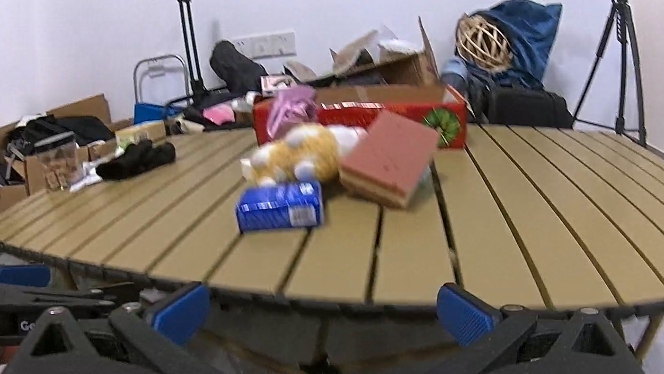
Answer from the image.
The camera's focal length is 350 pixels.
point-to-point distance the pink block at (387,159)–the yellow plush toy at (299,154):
8.6 cm
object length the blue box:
7.8 cm
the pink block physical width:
7.6 cm
